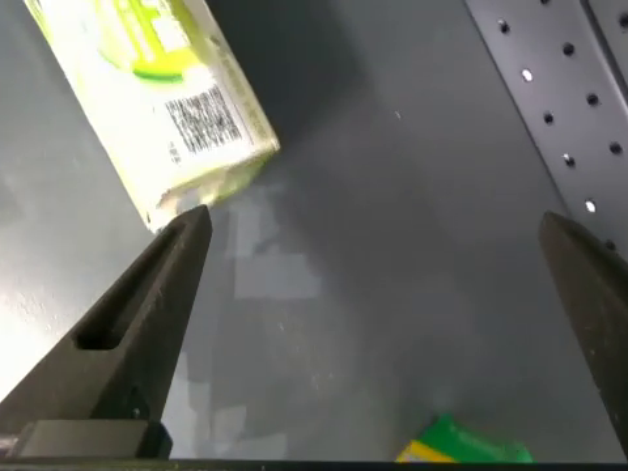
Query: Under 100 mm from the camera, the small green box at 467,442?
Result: no
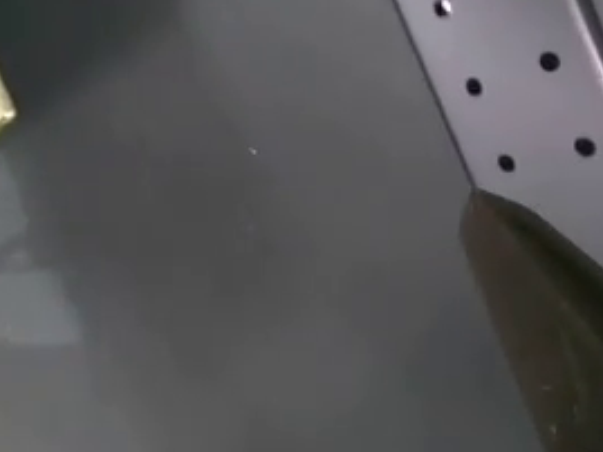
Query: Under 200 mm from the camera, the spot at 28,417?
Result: yes
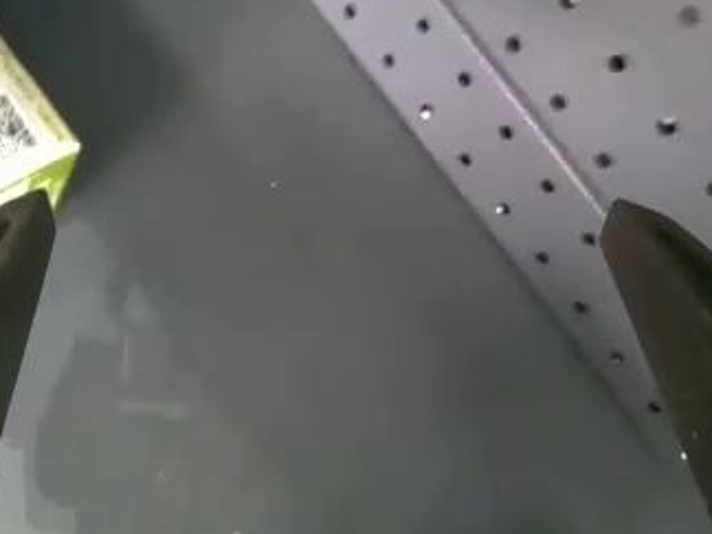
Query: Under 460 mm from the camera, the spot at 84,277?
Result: yes
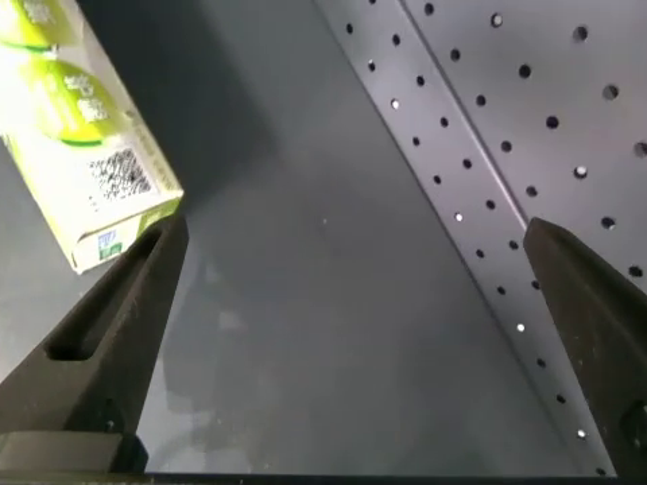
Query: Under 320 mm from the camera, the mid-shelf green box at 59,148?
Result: yes
